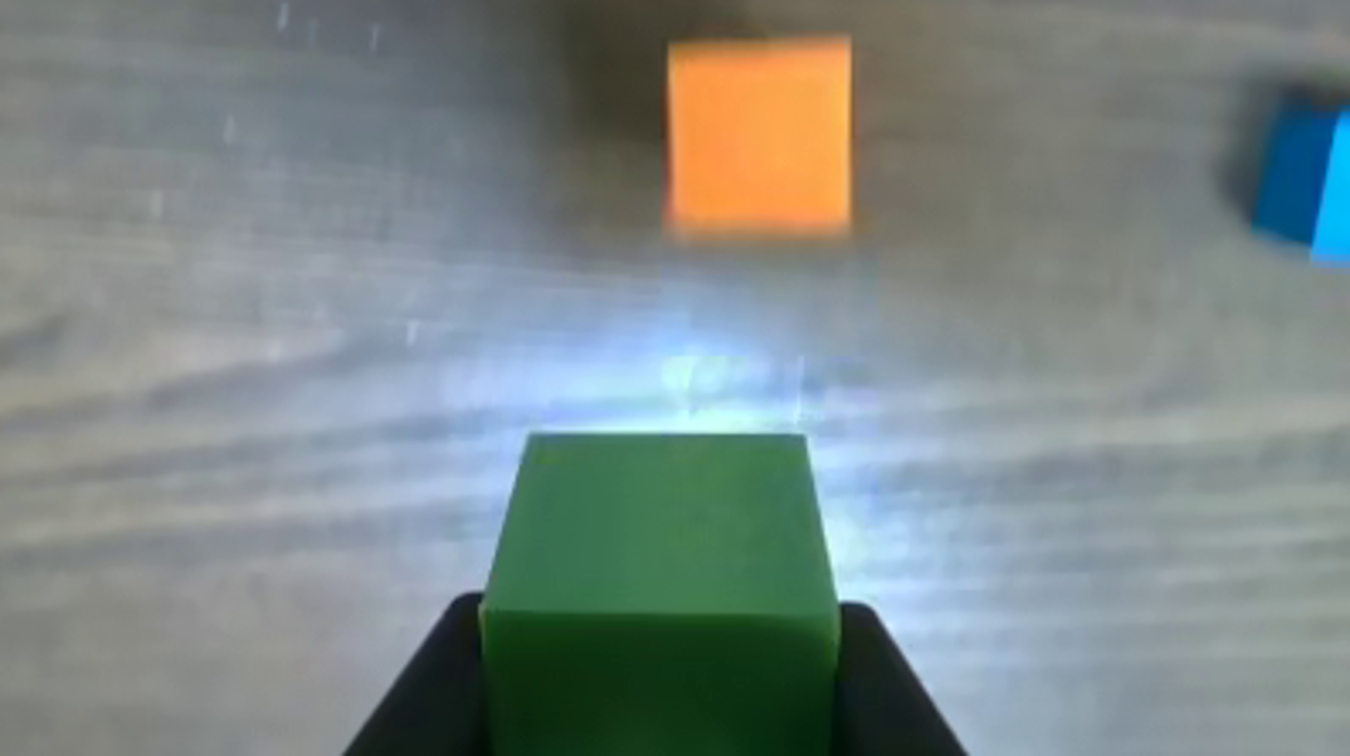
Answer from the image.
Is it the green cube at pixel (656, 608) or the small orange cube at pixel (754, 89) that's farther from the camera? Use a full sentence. Of the green cube at pixel (656, 608) and the small orange cube at pixel (754, 89), the more distant from the viewpoint is the small orange cube.
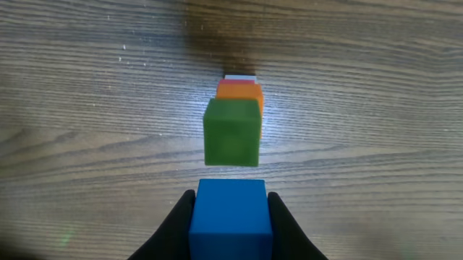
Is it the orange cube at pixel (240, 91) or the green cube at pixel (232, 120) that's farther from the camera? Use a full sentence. Of the orange cube at pixel (240, 91) and the green cube at pixel (232, 120), the more distant from the viewpoint is the orange cube.
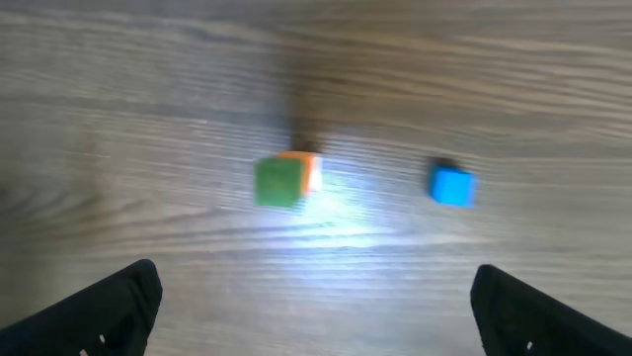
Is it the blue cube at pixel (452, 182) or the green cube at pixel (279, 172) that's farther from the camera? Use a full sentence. Of the blue cube at pixel (452, 182) and the green cube at pixel (279, 172), the more distant from the viewpoint is the blue cube.
